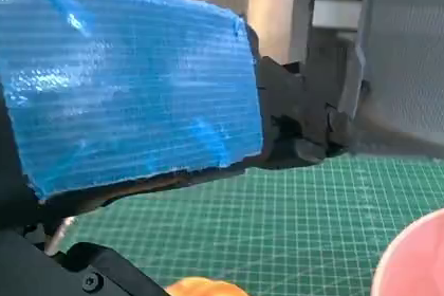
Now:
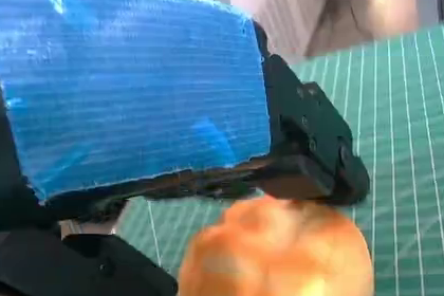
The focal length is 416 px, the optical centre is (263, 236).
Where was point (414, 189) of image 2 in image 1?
[285, 282]
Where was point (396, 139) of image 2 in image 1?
[276, 241]
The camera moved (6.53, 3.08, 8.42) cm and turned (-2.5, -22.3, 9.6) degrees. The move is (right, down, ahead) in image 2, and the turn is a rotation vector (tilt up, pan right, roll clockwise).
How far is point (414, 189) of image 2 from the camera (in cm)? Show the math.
In image 1: (285, 282)
Lens distortion: small
With the camera's turn undone = (285, 282) rotated by (2.5, 22.3, -9.6) degrees = (466, 248)
Disparity in y = 248 - 189 = 59 px
Pixels from centre = 248 - 236 = 12 px
Depth = (focal length * move down - pixels from centre * move ahead) / disparity = (416 * 3.08 - 12 * 8.42) / 59 = (1281.28 - 101.04) / 59 = 1180.24 / 59 = 20.0 cm
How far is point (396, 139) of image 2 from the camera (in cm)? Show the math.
In image 1: (276, 241)
Lens distortion: small
With the camera's turn undone = (276, 241) rotated by (2.5, 22.3, -9.6) degrees = (447, 205)
Disparity in y = 205 - 139 = 66 px
Pixels from centre = 205 - 236 = -31 px
Depth = (focal length * move down - pixels from centre * move ahead) / disparity = (416 * 3.08 - (-31) * 8.42) / 66 = (1281.28 - (-261.02)) / 66 = 1542.3 / 66 = 23.4 cm
